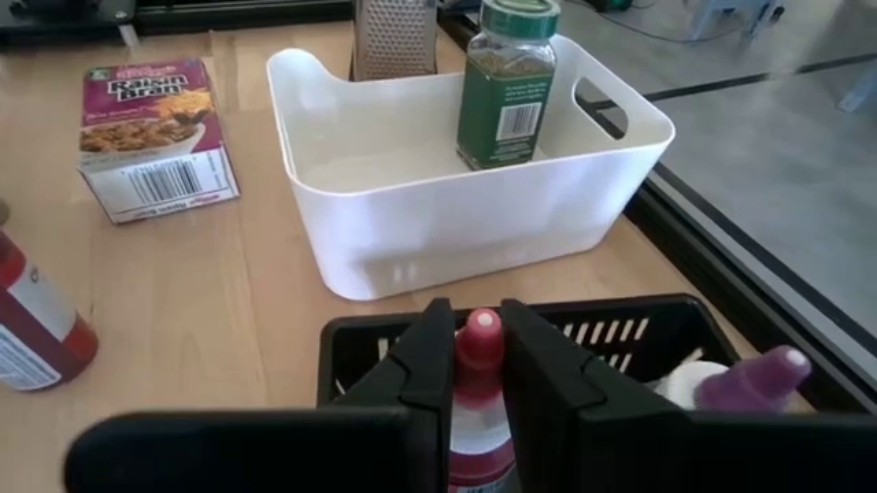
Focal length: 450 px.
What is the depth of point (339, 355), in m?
0.162
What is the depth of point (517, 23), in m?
0.242
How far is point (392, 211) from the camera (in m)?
0.189
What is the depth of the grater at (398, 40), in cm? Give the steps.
Actual size ≈ 6.4 cm
Opposite edges: (354, 40), (436, 40)
Size in pixels = 436 − 354 = 82 px
Depth = focal length × actual size ÷ size in pixels = 450 × 6.4 ÷ 82 = 35.1 cm
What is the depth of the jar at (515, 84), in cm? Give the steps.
Actual size ≈ 5.4 cm
Opposite edges: (463, 79), (550, 88)
Size in pixels = √((550 − 463)² + (88 − 79)²) = 87 px
Depth = focal length × actual size ÷ size in pixels = 450 × 5.4 ÷ 87 = 27.9 cm
